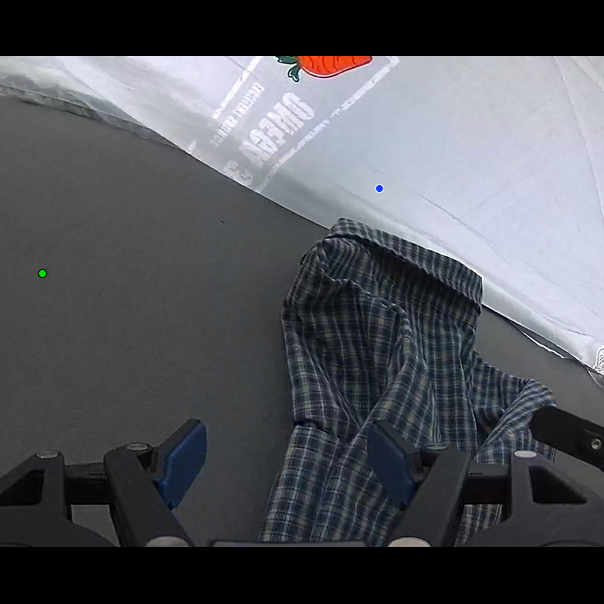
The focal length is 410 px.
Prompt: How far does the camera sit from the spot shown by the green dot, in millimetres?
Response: 232 millimetres.

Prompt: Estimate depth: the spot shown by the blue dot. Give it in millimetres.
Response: 362 millimetres.

